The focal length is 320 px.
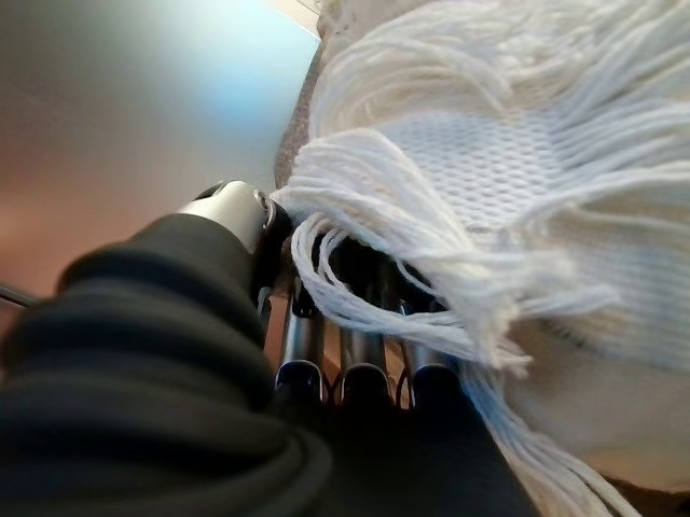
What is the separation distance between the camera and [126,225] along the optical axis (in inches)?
25.41

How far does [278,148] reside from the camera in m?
0.620

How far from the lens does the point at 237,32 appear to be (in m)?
0.548

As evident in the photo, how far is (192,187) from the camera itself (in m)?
0.632

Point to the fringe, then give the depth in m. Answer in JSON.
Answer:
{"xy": [356, 270], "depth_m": 0.096}

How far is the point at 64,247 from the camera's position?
65.0cm

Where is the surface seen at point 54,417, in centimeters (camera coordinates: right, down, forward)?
(-3.4, 2.0, 4.0)

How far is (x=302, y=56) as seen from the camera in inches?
22.18

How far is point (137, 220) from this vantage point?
0.643 metres

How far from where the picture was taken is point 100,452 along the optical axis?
0.135 feet
